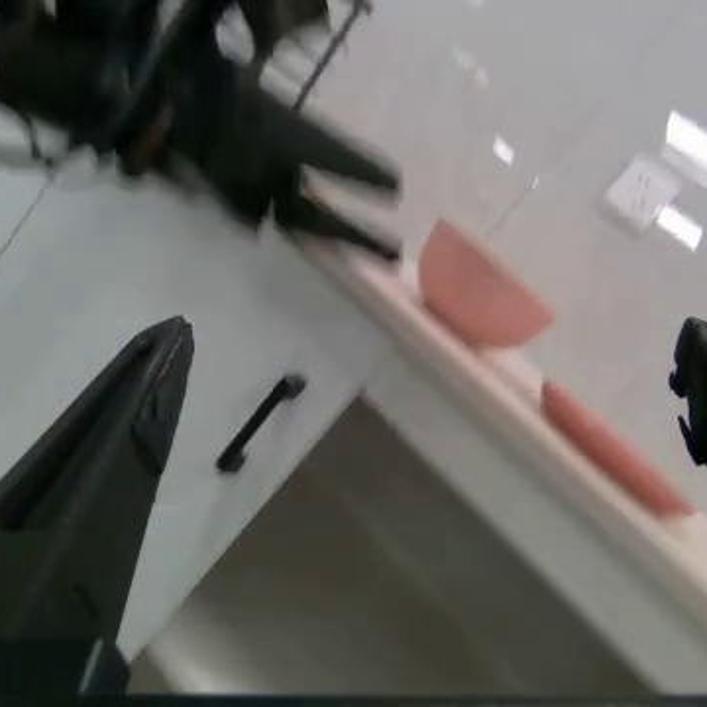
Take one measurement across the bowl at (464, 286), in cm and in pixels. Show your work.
Actual size ≈ 12.5 cm
Edges: (425, 250), (523, 340)
Size in pixels = √((523 - 425)² + (340 - 250)²) = 133 px
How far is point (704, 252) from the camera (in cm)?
94.8
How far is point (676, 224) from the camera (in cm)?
96.4
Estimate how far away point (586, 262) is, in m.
1.016
